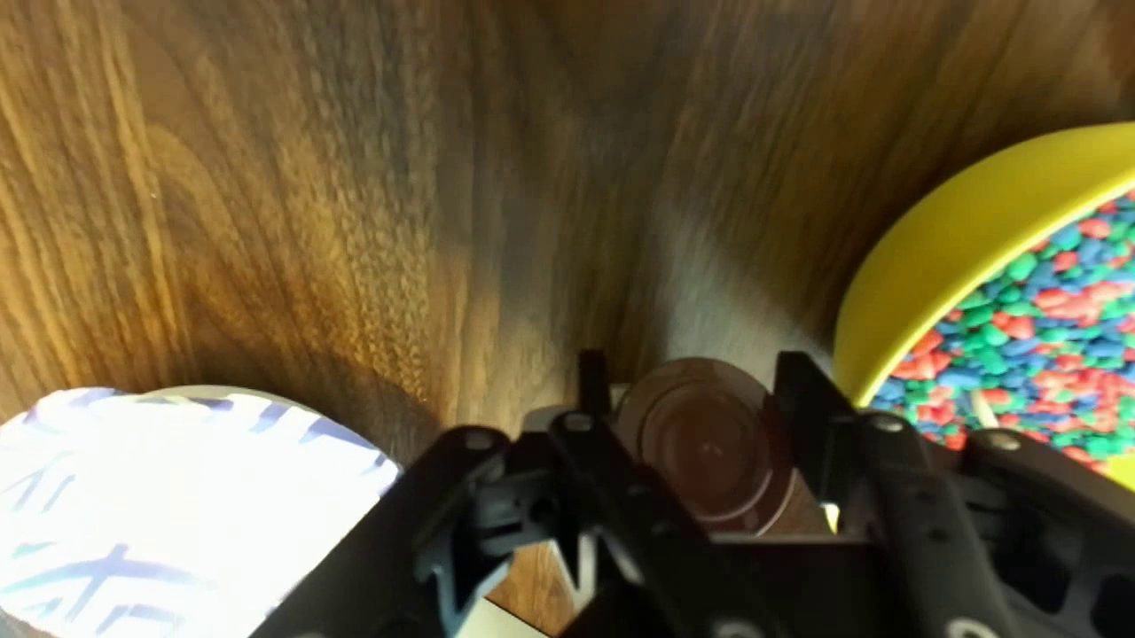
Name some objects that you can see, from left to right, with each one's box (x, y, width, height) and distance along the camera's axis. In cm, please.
1. white blue patterned cloth: [0, 388, 399, 250], 23.2 cm
2. yellow bowl: [834, 123, 301, 283], 15.6 cm

